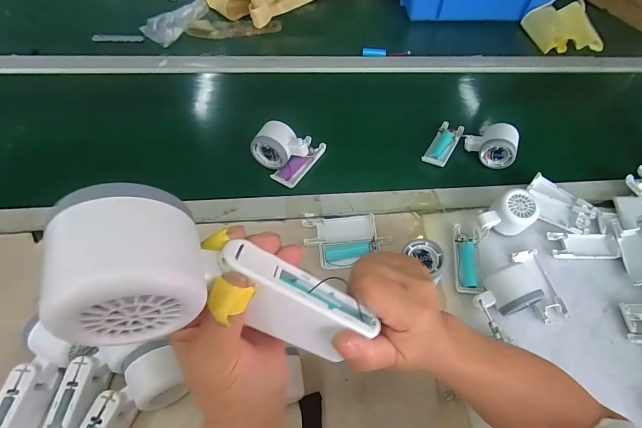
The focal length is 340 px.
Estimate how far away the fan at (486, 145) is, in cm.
58.2
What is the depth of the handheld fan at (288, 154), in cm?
53.9
